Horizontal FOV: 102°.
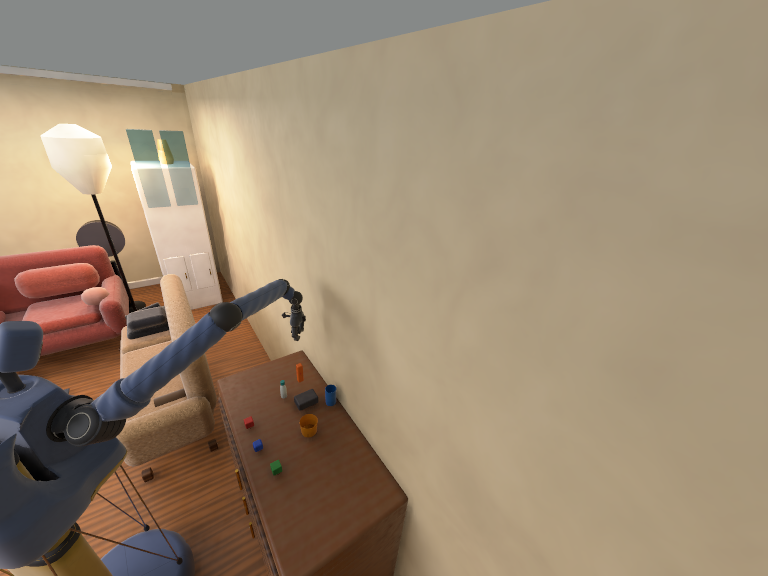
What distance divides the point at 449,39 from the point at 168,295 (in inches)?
115.59

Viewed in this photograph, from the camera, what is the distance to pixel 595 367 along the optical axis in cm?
66.2

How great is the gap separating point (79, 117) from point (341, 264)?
4.386 m

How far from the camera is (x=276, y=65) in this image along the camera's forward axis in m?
1.611

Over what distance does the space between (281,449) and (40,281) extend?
332.3cm

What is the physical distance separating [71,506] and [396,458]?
123.3 centimetres

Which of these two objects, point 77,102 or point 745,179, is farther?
point 77,102

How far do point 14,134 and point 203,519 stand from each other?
4.505 meters

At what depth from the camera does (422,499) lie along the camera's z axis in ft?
4.607

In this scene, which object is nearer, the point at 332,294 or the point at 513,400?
the point at 513,400

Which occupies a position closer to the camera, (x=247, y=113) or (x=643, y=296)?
(x=643, y=296)

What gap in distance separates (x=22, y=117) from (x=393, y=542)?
5.417 meters

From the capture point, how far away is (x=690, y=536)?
59.1cm

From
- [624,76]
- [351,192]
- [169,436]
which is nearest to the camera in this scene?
[624,76]

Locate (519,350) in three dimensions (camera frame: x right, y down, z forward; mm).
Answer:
(351, 162, 806)

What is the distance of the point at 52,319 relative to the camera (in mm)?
3009

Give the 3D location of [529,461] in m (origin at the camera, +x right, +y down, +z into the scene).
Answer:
(0.404, 0.481, 0.862)

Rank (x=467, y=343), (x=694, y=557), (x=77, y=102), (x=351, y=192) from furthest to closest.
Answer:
(x=77, y=102)
(x=351, y=192)
(x=467, y=343)
(x=694, y=557)

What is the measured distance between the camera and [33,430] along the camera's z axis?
101.8 cm

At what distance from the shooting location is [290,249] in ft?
6.873

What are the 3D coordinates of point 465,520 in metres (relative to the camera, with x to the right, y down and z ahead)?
(0.307, 0.877, 1.172)

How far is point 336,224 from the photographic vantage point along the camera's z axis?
1.473 metres

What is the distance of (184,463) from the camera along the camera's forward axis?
244.5 cm
